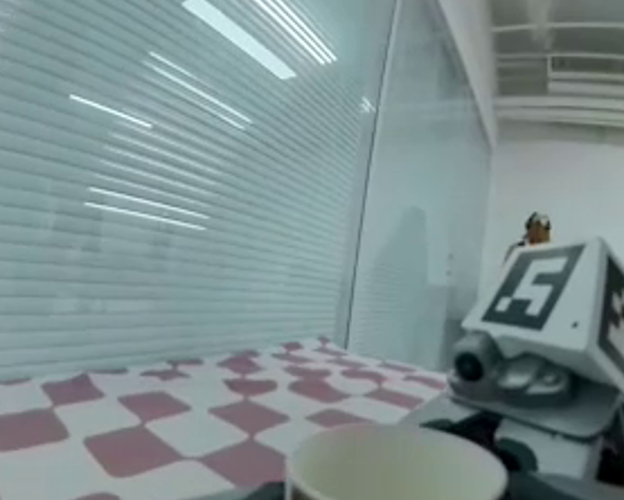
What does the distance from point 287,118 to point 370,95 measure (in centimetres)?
42.0

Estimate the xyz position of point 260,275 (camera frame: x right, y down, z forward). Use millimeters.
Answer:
(-112, 54, 743)

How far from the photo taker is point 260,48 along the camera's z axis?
71.0 cm

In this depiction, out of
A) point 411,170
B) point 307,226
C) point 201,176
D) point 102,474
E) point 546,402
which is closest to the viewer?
point 546,402

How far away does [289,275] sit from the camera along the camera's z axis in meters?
0.82

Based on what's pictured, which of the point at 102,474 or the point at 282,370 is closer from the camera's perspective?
the point at 102,474

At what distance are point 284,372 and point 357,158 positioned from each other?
0.71m

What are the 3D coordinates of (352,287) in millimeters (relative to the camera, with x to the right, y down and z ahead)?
(124, 114, 1045)

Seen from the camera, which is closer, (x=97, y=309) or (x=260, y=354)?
(x=97, y=309)

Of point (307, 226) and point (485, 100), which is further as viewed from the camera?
point (485, 100)

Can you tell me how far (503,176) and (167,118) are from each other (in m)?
3.12

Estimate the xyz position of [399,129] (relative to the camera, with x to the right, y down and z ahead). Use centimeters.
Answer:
(31.8, -46.8, 126.1)

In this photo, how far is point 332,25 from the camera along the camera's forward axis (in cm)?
89.3

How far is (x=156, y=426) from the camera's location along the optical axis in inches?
11.96

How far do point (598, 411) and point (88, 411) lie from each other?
0.43 metres

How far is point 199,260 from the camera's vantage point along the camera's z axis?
625mm

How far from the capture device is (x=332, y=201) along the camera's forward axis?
37.45 inches

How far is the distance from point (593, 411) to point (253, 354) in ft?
2.05

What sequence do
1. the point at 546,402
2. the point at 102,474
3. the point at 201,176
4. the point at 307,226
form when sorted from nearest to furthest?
the point at 546,402 < the point at 102,474 < the point at 201,176 < the point at 307,226

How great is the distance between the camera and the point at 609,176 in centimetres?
240.5

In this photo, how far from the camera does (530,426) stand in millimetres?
118

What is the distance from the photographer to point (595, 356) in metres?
0.10

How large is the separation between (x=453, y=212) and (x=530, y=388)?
1.98m
